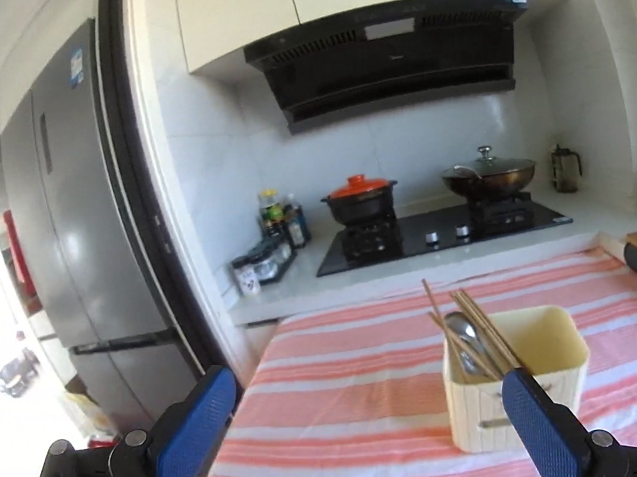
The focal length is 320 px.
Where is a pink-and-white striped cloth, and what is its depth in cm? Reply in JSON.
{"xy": [339, 474], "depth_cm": 35.9}
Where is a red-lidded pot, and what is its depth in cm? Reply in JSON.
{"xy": [365, 200], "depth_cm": 93.4}
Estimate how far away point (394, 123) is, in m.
1.148
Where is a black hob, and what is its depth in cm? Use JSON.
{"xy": [370, 244], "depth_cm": 98.1}
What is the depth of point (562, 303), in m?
0.551
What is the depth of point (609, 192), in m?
0.842
